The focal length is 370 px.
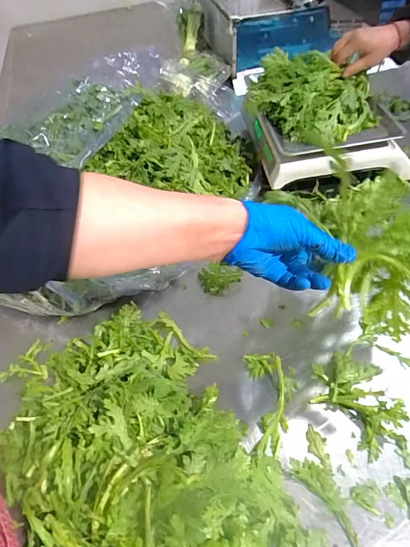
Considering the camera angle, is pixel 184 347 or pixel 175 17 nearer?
pixel 184 347

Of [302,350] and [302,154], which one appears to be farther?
[302,154]

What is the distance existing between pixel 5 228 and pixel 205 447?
0.305 metres

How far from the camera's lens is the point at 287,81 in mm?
717

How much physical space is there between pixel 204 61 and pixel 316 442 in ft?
3.236

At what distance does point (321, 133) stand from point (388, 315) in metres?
0.390

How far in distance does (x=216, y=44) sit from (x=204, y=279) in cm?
84.6

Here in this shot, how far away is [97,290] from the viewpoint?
0.562m

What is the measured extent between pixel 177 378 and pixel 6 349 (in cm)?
31.4

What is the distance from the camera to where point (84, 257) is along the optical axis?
31.1 cm

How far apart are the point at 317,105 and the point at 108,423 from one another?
26.01 inches

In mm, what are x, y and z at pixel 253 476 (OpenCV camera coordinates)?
(56, 237, 428)

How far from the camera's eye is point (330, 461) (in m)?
0.459

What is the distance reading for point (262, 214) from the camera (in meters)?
0.364

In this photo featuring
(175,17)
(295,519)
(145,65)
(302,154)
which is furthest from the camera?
(175,17)

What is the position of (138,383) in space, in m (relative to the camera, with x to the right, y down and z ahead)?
(-0.086, 0.143, 0.476)

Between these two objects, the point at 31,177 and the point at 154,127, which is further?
the point at 154,127

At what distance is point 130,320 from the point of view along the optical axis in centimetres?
59.5

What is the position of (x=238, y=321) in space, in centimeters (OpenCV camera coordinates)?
(5.4, 7.8, 59.3)

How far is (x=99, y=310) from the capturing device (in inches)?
24.73

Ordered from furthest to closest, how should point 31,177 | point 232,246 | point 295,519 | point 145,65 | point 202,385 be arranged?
1. point 145,65
2. point 202,385
3. point 295,519
4. point 232,246
5. point 31,177

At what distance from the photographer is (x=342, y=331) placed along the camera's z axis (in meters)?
0.566

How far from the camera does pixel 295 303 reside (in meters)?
0.602
